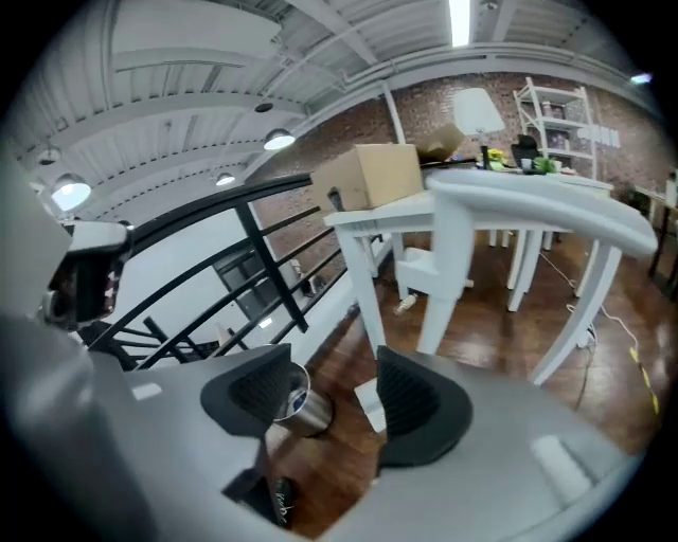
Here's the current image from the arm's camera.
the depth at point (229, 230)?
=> around 506 cm
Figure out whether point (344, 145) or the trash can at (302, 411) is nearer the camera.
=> the trash can at (302, 411)
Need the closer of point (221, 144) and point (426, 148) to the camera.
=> point (426, 148)
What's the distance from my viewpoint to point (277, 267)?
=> around 80 cm
